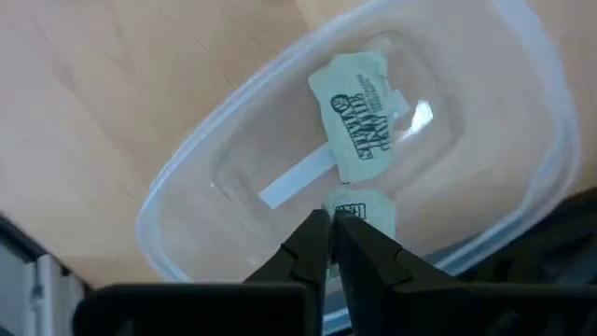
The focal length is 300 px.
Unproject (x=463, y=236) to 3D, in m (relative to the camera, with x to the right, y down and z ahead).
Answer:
(0.090, 0.037, 0.167)

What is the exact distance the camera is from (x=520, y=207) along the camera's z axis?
160mm

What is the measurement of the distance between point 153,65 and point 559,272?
219 mm

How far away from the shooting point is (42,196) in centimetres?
15.5

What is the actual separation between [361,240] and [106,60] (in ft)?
0.414

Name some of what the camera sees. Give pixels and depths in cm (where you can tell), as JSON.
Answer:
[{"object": "clear tub", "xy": [215, 188]}, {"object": "sachet", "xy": [359, 126], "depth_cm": 12.5}]

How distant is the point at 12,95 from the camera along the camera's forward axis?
13.3 cm

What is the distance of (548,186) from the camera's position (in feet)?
0.506

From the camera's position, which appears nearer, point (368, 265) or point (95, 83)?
point (368, 265)

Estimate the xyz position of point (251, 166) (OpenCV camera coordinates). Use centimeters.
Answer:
(-2.4, -0.2, 14.8)

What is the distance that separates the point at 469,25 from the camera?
12.2 centimetres

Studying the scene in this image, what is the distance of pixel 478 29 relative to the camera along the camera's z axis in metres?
0.123

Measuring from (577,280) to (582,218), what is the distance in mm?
31

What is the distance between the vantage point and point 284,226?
0.163 meters

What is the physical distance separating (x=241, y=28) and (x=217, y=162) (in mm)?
62

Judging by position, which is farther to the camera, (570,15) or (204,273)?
(204,273)

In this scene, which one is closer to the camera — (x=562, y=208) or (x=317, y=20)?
(x=317, y=20)

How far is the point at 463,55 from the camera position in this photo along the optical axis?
0.127m
